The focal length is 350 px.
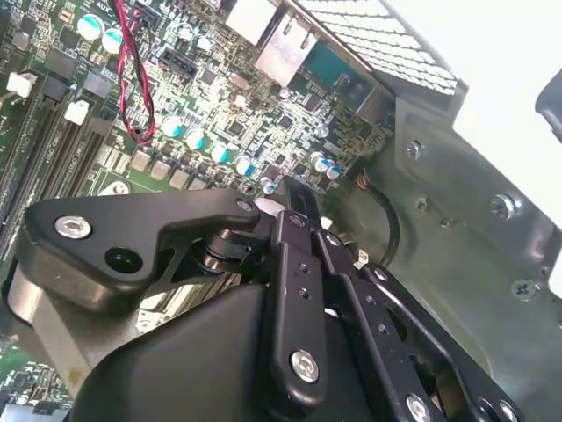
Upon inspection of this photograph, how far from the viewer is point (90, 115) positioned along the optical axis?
0.478 feet

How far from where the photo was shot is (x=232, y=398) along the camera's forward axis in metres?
0.059

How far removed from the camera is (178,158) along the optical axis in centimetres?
18.0

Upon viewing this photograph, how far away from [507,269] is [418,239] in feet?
0.148

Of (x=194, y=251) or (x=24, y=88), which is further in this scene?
(x=24, y=88)

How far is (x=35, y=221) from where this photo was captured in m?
0.064

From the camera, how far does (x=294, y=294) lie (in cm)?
8.1

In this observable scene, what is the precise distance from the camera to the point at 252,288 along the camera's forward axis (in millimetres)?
87

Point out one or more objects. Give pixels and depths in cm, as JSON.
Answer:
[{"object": "motherboard", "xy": [219, 115], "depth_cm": 17.4}]

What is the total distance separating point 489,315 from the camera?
0.412ft

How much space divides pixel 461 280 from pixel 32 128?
19.6cm

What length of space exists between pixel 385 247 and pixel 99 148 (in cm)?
15.1

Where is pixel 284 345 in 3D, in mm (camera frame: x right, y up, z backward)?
(1, -26, -65)

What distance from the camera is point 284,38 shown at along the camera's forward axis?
0.135 meters

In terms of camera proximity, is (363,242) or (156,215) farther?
(363,242)

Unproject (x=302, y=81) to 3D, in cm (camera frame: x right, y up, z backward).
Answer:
(1.1, 6.5, -17.5)

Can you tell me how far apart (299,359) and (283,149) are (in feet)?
0.464

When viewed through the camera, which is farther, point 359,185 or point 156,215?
point 359,185
